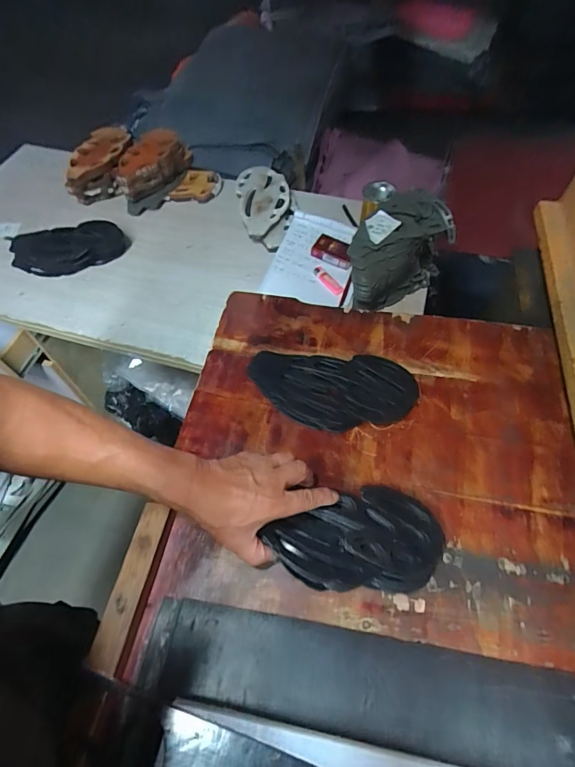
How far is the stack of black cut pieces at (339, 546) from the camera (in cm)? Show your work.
Opposite edges: (257, 535), (445, 542)
Real size ≈ 21.2 cm
Size in the image = √((445 - 257)² + (542 - 535)²) = 188 px
Focal length ≈ 410 px
Depth = focal length × real size / size in the image = 410 × 21.2 / 188 = 46.2 cm
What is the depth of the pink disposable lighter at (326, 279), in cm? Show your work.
Opposite edges: (314, 268), (341, 295)
Real size ≈ 8.0 cm
Size in the image = √((341 - 314)² + (295 - 268)²) = 38 px
Depth = focal length × real size / size in the image = 410 × 8.0 / 38 = 86.3 cm
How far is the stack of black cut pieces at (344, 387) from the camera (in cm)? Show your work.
Opposite edges: (252, 381), (418, 387)
Real size ≈ 23.6 cm
Size in the image = √((418 - 252)² + (387 - 381)²) = 166 px
Depth = focal length × real size / size in the image = 410 × 23.6 / 166 = 58.3 cm
